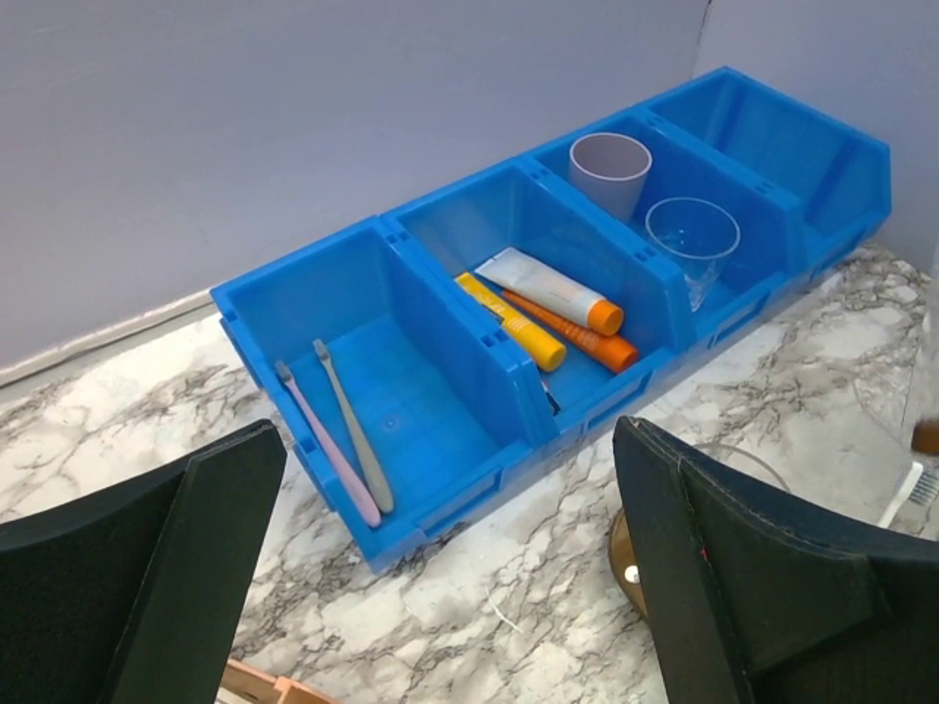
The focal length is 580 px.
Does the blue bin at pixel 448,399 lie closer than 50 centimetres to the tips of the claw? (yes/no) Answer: Yes.
